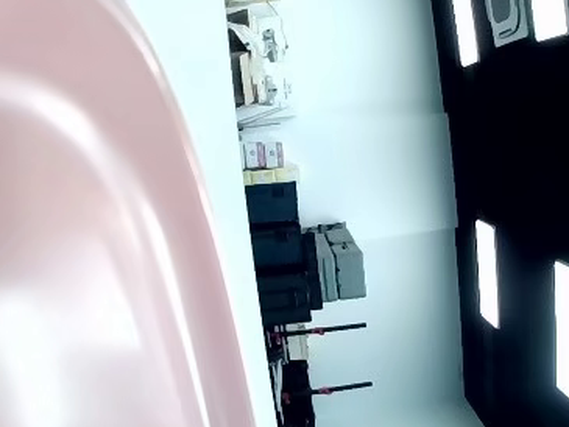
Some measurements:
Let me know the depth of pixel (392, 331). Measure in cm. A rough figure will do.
About 384 cm.

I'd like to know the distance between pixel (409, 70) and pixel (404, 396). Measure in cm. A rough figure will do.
They're about 200 cm apart.

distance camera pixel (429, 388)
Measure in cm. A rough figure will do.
397 cm, roughly.

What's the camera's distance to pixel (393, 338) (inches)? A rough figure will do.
Its depth is about 152 in.

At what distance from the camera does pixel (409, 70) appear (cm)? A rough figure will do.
Depth: 359 cm.

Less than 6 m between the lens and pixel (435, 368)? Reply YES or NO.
YES.

